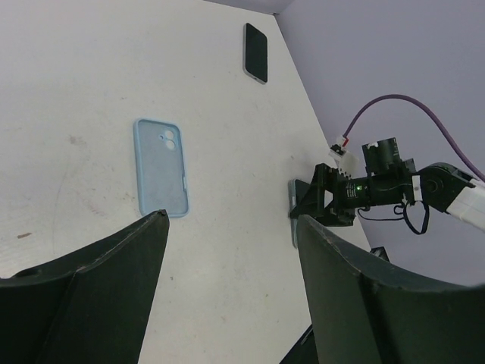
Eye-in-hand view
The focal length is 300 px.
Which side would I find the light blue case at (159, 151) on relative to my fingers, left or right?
left

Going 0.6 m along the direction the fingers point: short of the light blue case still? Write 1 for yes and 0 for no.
0

